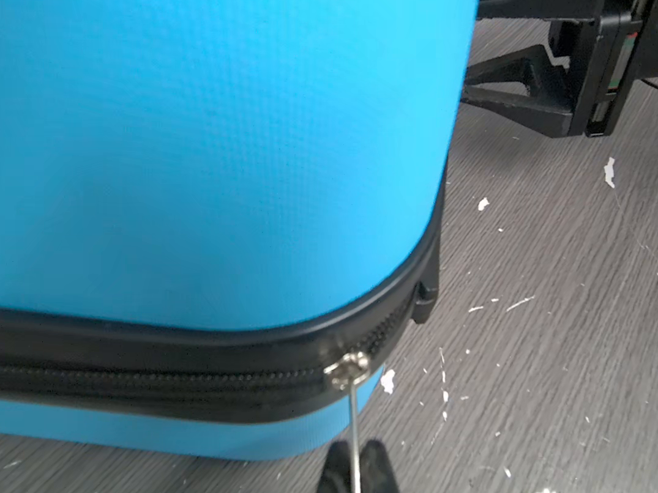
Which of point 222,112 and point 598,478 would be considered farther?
point 598,478

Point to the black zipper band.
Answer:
(37, 372)

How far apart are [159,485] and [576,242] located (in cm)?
26.4

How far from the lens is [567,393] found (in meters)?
0.20

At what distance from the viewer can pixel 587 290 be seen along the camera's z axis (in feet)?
0.78

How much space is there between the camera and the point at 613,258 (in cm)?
25.2

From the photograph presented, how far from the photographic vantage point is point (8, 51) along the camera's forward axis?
59 mm

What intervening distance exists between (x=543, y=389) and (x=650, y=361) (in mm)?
66

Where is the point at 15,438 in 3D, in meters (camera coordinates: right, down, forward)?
(-0.134, 0.077, 0.187)

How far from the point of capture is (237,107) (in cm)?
6.1

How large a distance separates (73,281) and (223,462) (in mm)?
127

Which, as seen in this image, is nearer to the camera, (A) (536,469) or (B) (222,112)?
(B) (222,112)

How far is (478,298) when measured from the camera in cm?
23.3

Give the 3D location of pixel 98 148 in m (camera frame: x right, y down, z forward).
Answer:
(-0.036, -0.014, 0.066)

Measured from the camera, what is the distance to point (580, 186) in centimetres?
28.9

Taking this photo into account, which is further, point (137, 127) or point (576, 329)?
point (576, 329)

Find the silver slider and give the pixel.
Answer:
[346, 369]

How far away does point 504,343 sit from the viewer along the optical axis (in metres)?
0.22

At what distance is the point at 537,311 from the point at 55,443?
0.24 metres
